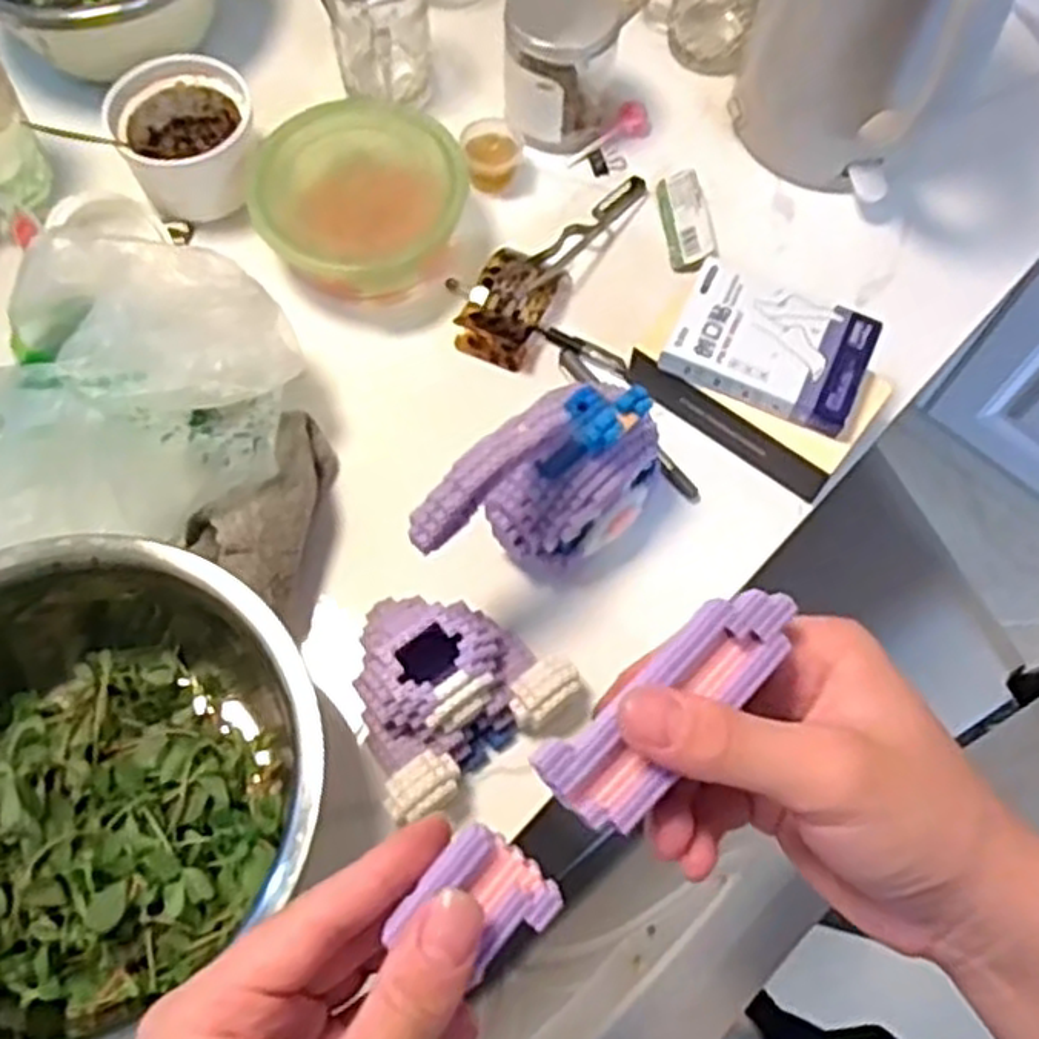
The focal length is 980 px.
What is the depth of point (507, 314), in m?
0.672
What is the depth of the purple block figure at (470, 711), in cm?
56.5
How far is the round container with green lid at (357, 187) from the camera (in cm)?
70.1
